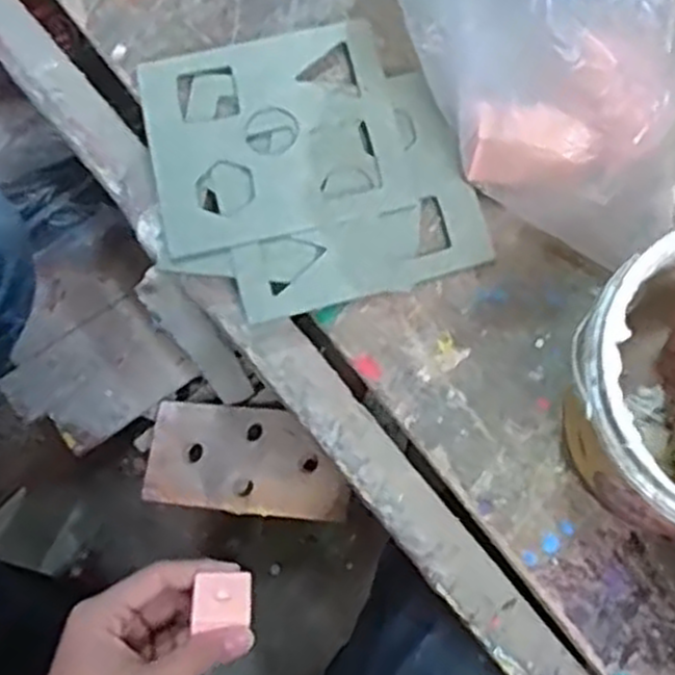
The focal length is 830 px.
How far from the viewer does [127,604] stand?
0.47 meters

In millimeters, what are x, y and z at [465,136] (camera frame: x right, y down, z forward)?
(68, -105, 426)

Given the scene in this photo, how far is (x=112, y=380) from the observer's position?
0.80 m

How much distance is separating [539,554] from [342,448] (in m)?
0.12

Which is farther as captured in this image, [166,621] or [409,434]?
[166,621]

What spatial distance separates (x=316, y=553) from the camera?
1.04 m

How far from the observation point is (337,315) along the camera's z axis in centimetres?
44.5

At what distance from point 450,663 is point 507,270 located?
219mm

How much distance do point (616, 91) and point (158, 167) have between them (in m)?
0.25

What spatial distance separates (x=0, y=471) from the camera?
2.922ft

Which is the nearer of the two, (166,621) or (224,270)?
(224,270)

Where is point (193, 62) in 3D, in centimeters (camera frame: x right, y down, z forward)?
(-8.1, -15.9, 48.7)

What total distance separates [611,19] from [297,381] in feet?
0.79

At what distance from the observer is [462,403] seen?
42.8cm

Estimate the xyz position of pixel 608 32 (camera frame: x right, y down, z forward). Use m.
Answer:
(0.117, -0.131, 0.345)

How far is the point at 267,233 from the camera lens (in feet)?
1.49

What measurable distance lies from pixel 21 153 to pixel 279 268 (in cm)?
48.5

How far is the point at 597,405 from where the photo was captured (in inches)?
12.03

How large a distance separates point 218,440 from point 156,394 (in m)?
0.08

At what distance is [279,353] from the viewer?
46.2 cm
